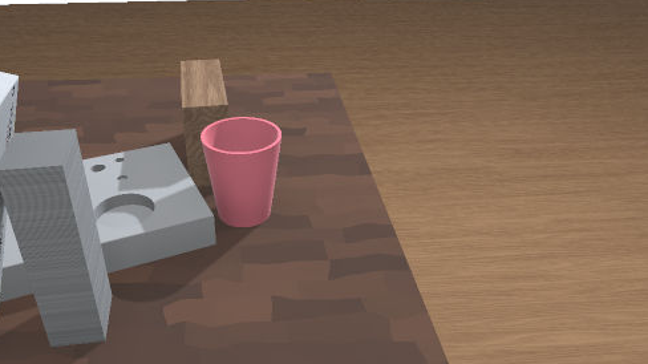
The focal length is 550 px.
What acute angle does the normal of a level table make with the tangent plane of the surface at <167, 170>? around 90 degrees
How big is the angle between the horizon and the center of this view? around 32 degrees
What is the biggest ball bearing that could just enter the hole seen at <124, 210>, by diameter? around 5 cm
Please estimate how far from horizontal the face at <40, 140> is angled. around 0 degrees
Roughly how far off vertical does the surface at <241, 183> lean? around 8 degrees
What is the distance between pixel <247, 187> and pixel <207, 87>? around 14 cm
